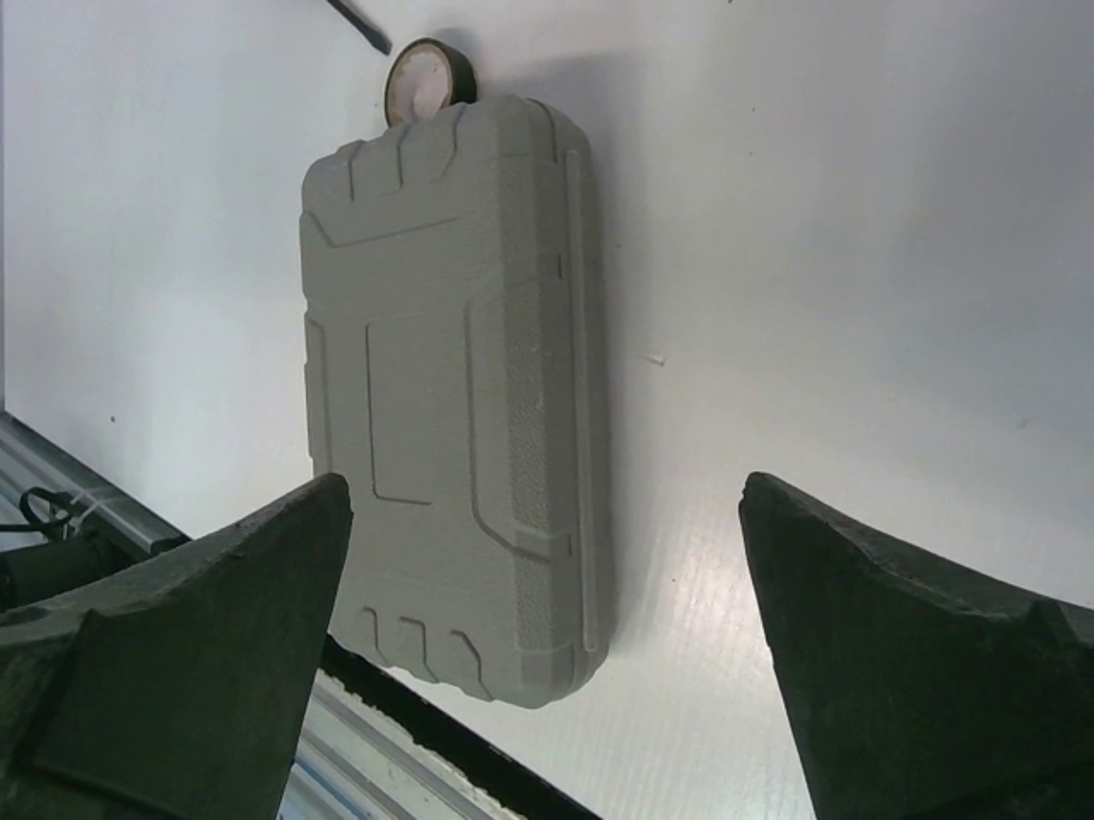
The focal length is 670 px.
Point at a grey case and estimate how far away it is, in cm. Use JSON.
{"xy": [450, 246], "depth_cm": 21.6}
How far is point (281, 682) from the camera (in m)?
0.11
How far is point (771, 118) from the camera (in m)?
0.20
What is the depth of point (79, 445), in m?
0.52
